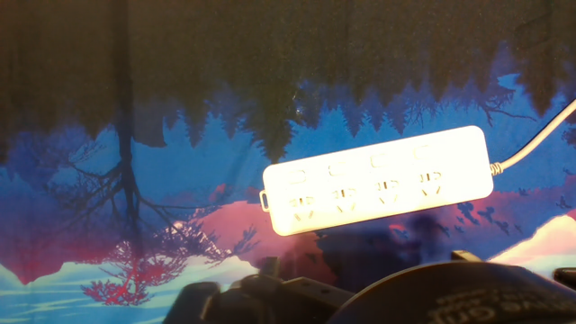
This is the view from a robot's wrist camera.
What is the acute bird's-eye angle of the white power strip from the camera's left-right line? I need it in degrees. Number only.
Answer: 11
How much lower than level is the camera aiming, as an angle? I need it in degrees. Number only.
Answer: 88
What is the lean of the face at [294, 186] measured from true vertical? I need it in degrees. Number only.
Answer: 85
